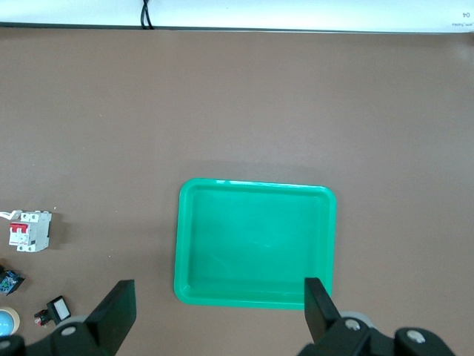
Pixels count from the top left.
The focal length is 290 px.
If a grasp were aimed at the exact centre of this view, on which side of the gripper would the breaker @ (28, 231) be, left or right?
=> Left.
Is the arm more likely to bump nearby things while moving the green tray @ (252, 237) than while moving the breaker?
=> Yes.
Placing a thin print of this photo face up on a lightbox and looking down, which side would the breaker appear on: left or right?
=> Left.
